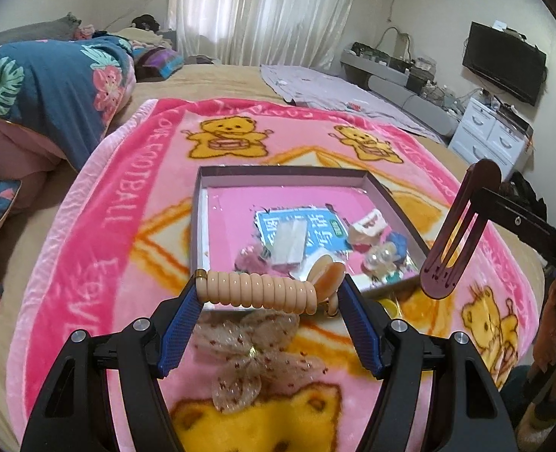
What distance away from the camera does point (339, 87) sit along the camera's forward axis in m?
1.179

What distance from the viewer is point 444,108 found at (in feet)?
4.671

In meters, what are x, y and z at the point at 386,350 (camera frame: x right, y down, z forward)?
(0.037, 0.043, 0.066)

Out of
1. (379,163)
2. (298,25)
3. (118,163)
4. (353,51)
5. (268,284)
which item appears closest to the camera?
(268,284)

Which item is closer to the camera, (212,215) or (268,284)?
(268,284)

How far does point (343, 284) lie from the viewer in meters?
0.106

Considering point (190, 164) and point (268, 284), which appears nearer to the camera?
point (268, 284)

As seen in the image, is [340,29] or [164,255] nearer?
[164,255]

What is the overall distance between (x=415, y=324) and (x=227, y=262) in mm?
244

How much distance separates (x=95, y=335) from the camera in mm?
165

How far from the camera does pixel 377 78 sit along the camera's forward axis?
75.24 inches

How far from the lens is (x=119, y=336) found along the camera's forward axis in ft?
0.193

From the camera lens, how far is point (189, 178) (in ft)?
1.192

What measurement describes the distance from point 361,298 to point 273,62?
2.871m

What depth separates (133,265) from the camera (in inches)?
9.34

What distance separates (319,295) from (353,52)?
10.529 feet

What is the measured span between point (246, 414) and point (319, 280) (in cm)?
14.5

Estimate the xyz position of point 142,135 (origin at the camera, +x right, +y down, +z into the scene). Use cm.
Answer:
(-30.3, -20.4, 43.3)

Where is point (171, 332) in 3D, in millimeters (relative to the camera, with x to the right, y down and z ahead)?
(-37, 37, 69)

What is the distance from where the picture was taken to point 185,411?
0.463 feet

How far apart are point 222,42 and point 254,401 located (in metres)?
2.815

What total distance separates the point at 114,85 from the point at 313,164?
0.464m

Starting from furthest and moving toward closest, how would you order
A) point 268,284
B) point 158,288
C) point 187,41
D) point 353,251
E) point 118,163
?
point 187,41 > point 118,163 > point 353,251 > point 158,288 > point 268,284
